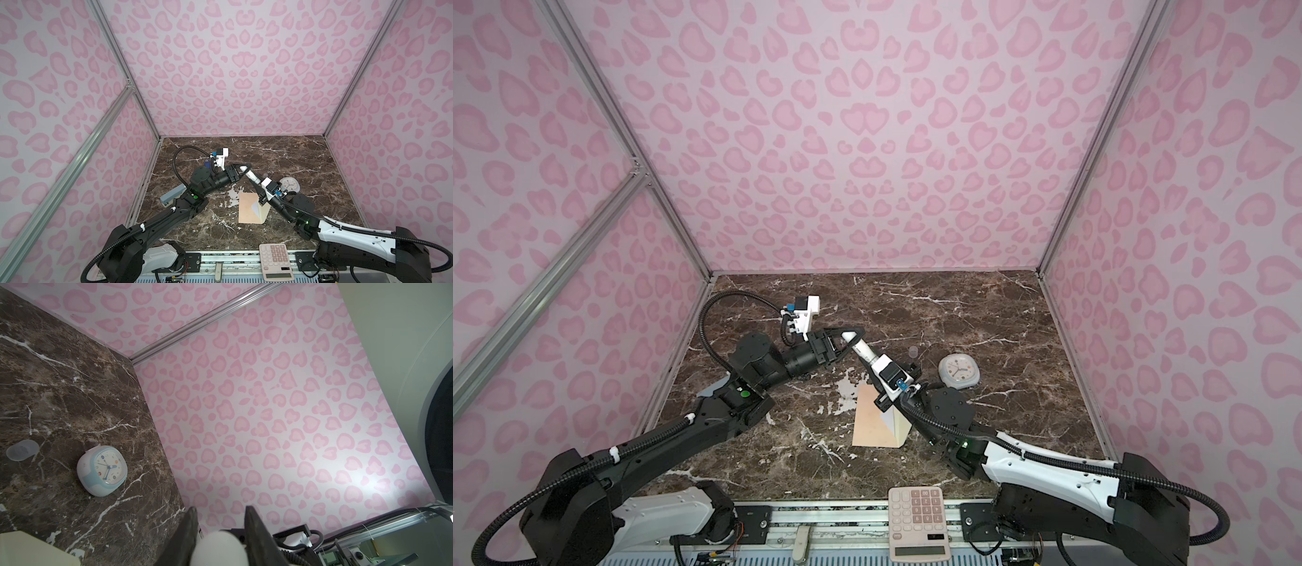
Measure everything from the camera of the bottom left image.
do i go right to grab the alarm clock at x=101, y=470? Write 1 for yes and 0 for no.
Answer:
0
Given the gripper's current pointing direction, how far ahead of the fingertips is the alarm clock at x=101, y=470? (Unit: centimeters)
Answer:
21.1 centimeters
